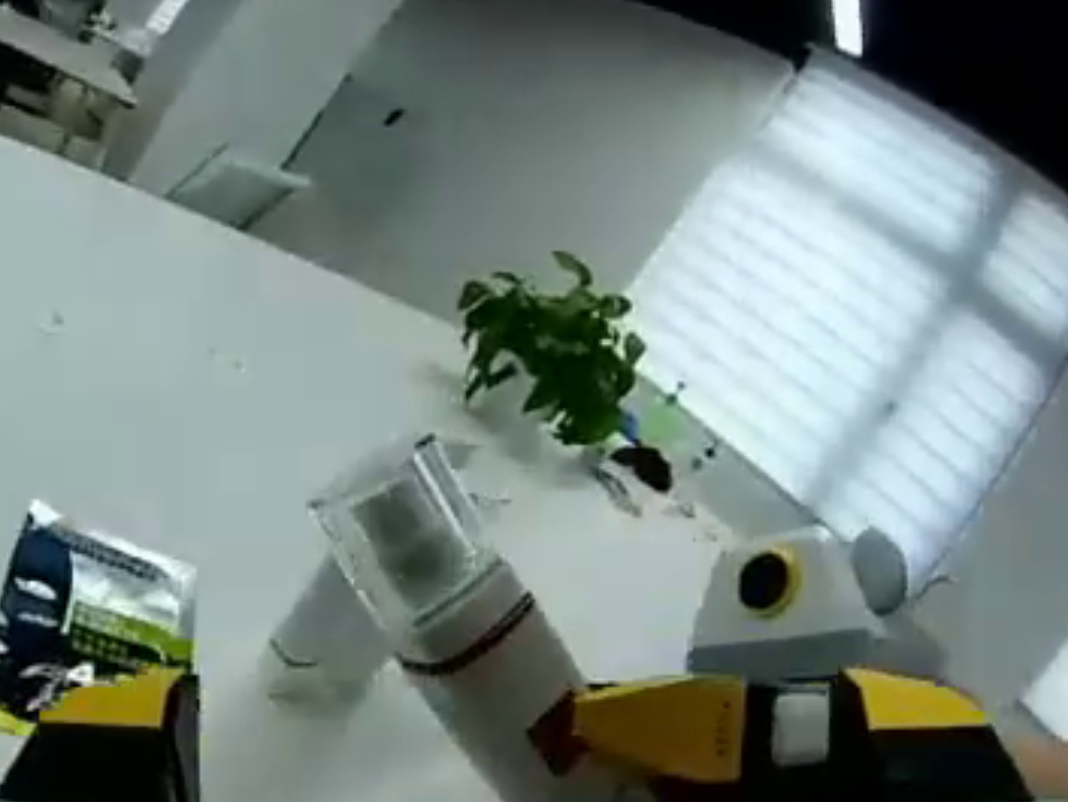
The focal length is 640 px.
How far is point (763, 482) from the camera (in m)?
2.37
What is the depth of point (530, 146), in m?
2.99
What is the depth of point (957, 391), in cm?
207.0
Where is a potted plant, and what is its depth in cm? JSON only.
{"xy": [564, 343], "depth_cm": 110.9}
